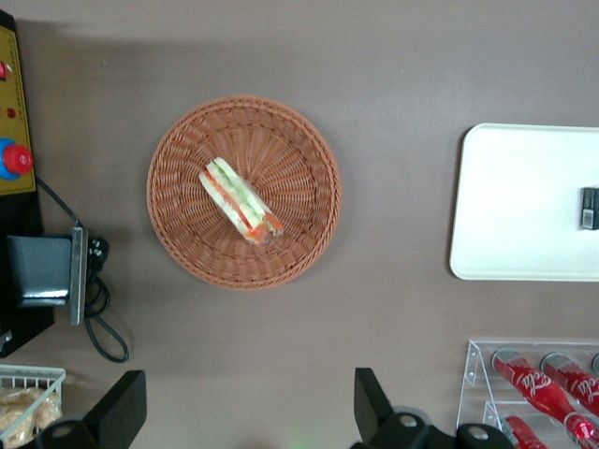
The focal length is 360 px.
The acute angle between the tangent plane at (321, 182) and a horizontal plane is 53°.
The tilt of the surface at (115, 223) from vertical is 90°.
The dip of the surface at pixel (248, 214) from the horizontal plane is 34°.
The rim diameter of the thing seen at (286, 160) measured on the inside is 274 mm.
